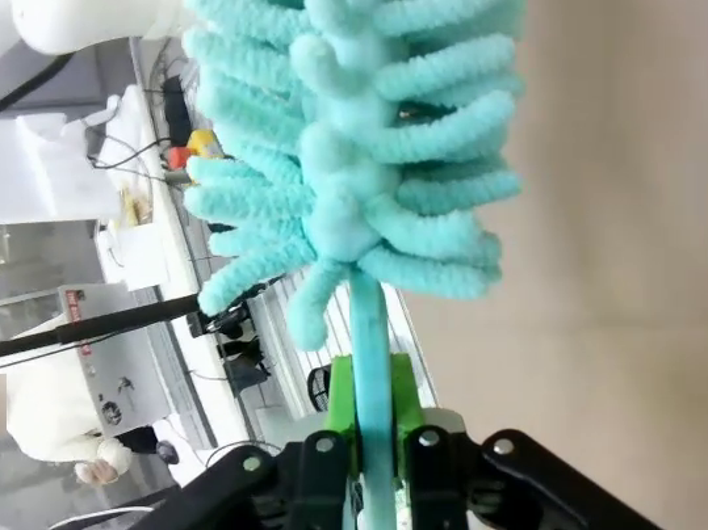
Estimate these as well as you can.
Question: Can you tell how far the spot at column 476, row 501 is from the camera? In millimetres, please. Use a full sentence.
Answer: The spot at column 476, row 501 sits 105mm from the camera.

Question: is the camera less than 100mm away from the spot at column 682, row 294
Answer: no

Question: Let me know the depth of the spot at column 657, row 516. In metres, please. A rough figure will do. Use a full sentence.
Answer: The spot at column 657, row 516 sits 0.25m from the camera.

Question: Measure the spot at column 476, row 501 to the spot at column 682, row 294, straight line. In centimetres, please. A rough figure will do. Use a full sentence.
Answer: The real-world distance between the spot at column 476, row 501 and the spot at column 682, row 294 is approximately 21cm.

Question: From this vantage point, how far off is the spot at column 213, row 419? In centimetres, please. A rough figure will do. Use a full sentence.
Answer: The spot at column 213, row 419 sits 85cm from the camera.

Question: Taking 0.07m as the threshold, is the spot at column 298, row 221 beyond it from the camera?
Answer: yes

